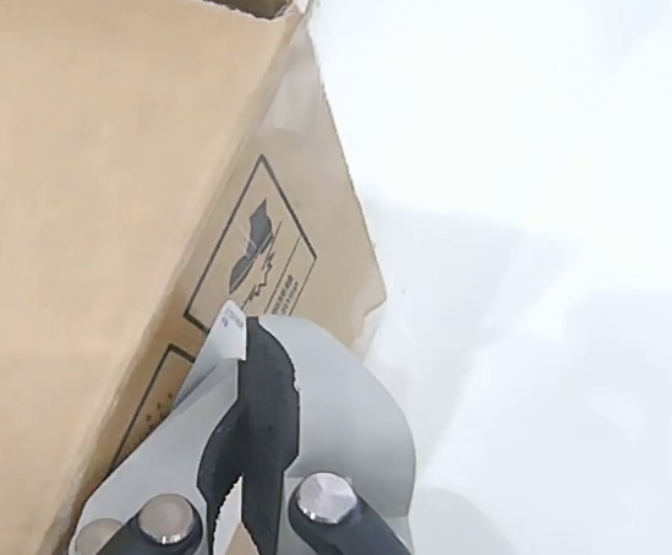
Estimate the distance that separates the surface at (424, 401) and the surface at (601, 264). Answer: roughly 86 millimeters
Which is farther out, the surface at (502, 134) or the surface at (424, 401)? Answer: The surface at (502, 134) is the more distant one.
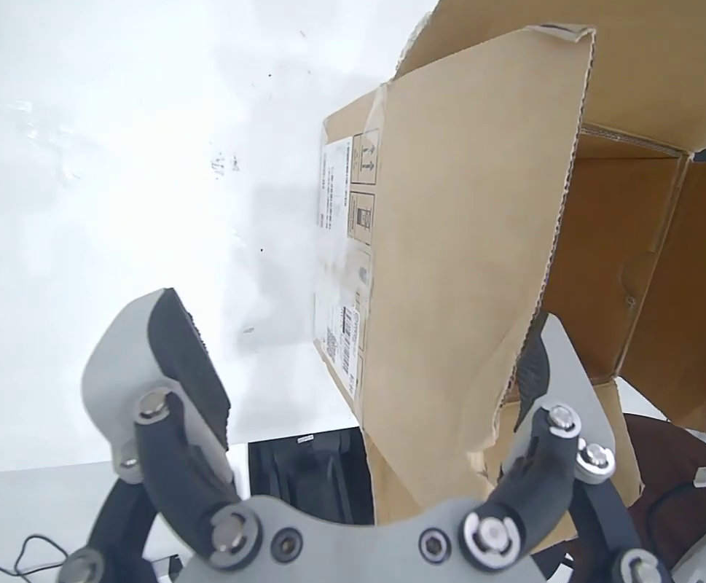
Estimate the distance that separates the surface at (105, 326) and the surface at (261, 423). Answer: roughly 199 millimeters
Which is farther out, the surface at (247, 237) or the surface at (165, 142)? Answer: The surface at (247, 237) is the more distant one.
